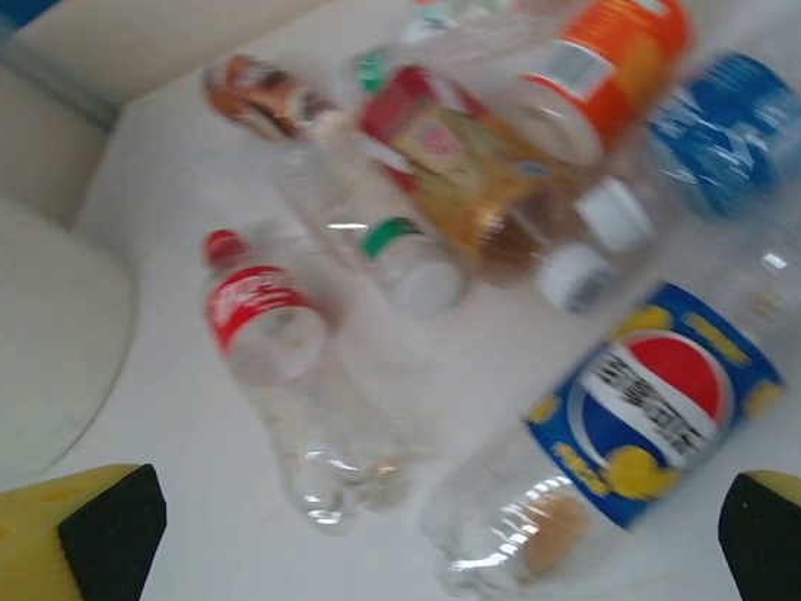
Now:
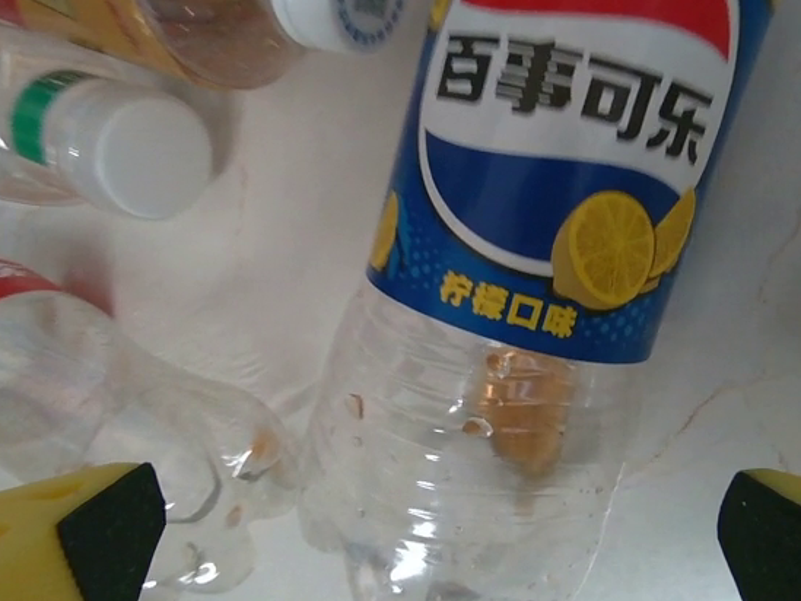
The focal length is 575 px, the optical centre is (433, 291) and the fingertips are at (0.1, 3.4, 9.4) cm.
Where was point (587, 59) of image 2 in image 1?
[660, 398]
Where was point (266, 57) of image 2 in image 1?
[517, 282]
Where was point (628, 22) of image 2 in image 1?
[680, 393]
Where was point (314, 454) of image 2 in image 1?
[451, 490]
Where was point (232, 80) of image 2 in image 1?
[487, 278]
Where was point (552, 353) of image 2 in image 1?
[591, 499]
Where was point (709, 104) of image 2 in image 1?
[704, 441]
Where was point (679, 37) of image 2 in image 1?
[698, 410]
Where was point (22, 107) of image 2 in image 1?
[382, 228]
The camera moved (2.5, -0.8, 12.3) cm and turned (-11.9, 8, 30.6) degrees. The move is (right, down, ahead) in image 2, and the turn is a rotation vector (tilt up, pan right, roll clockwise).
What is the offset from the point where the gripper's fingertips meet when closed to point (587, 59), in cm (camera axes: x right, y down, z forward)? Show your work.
Match in image 1: (660, 398)
Lens distortion: small
Corrected for the turn = (660, 398) rotated by (11.9, -8, -30.6) degrees = (566, 177)
Disparity in y = 177 - 59 = 118 px
Pixels from centre = 177 - 291 = -114 px
Depth = (focal length * move down - pixels from centre * move ahead) / disparity = (575 * (-0.8) - (-114) * 12.3) / 118 = (-460 - (-1402.2)) / 118 = 942.2 / 118 = 8.0 cm
Right of the camera = (x - centre x) * depth / focal length = (587 - 433) * 8.0 / 575 = 2.1 cm
Down from the camera = (y - centre y) * depth / focal length = (59 - 291) * 8.0 / 575 = -3.2 cm
Offset = (right, down, depth) - fingertips = (2.1, -3.2, 8.0) - (0.1, 3.4, 9.4) = (2.0, -6.6, -1.4) cm
Between the fingers? no
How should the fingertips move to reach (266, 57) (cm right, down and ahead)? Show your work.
Match in image 1: (517, 282)
Lens distortion: small
Corrected for the turn = (517, 282) rotated by (11.9, -8, -30.6) degrees = (393, 145)
Disparity in x = 393 - 266 = 127 px
Pixels from centre = 393 - 433 = -40 px
Depth = (focal length * move right - pixels from centre * move ahead) / disparity = (575 * 2.5 - (-40) * 12.3) / 127 = (1437.5 - (-492)) / 127 = 1929.5 / 127 = 15.2 cm
Right of the camera = (x - centre x) * depth / focal length = (266 - 433) * 15.2 / 575 = -4.4 cm
Down from the camera = (y - centre y) * depth / focal length = (57 - 291) * 15.2 / 575 = -6.2 cm
Offset = (right, down, depth) - fingertips = (-4.4, -6.2, 15.2) - (0.1, 3.4, 9.4) = (-4.5, -9.6, 5.8) cm
Between the fingers? no
